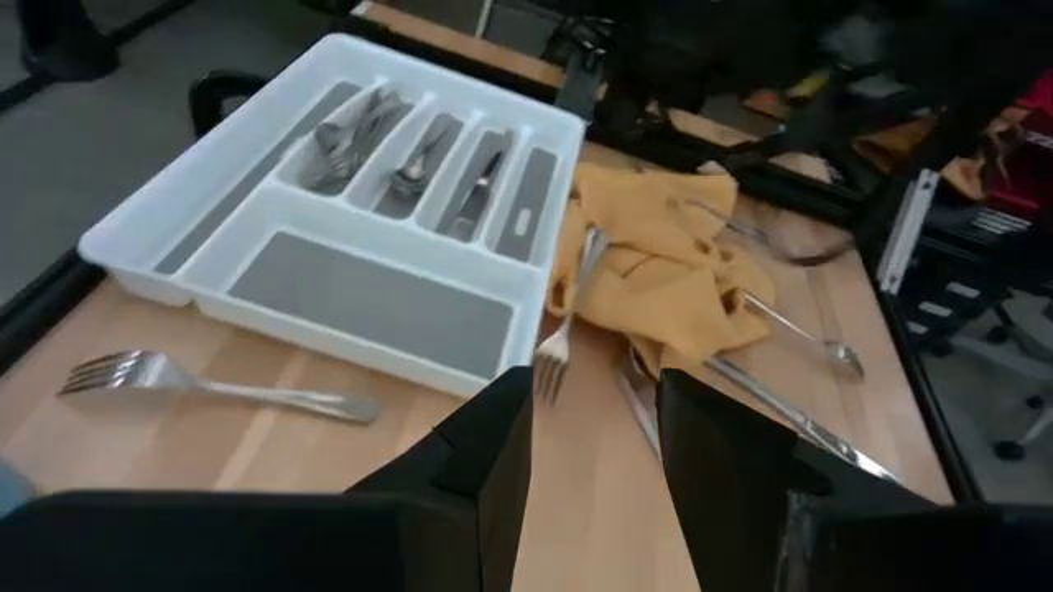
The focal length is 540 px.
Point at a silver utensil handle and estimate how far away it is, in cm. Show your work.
Position in the image: (356, 408)
Endpoints: (203, 382), (379, 411)
Size in pixels = √((379 − 203)² + (411 − 382)²) = 178 px
Real size ≈ 11.4 cm
Distance = focal length × real size ÷ size in pixels = 540 × 11.4 ÷ 178 = 34.6 cm
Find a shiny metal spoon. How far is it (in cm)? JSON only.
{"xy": [839, 352], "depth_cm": 53.7}
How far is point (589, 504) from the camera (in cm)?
37.0
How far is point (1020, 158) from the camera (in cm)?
147.9
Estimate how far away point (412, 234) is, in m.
0.436
